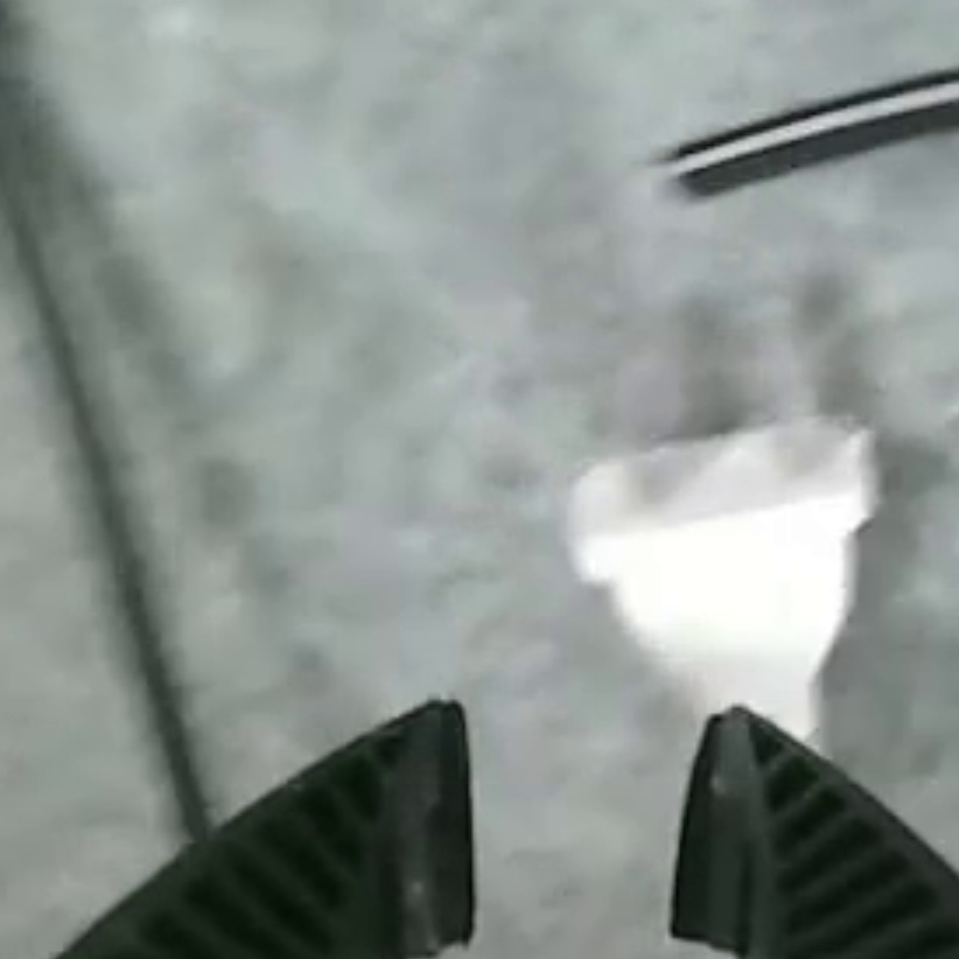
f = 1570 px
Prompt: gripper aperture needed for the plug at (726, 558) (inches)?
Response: Maybe 1.1 inches.

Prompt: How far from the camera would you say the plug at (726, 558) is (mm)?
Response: About 145 millimeters.

